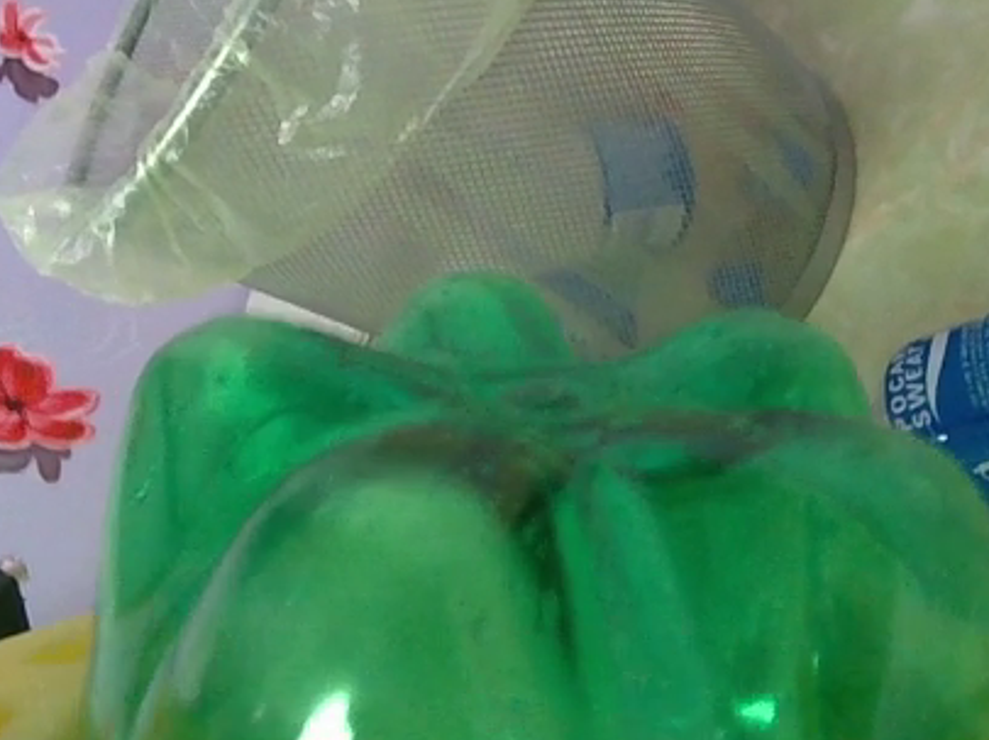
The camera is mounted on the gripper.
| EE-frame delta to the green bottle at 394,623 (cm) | 1 to the left, 3 up, 3 back |
